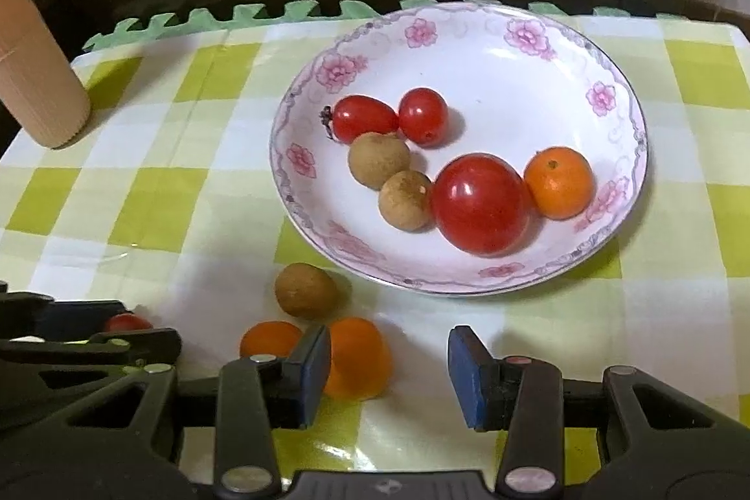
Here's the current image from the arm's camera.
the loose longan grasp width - 1.2 in
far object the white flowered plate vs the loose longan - The white flowered plate
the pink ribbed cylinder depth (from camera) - 8.6 in
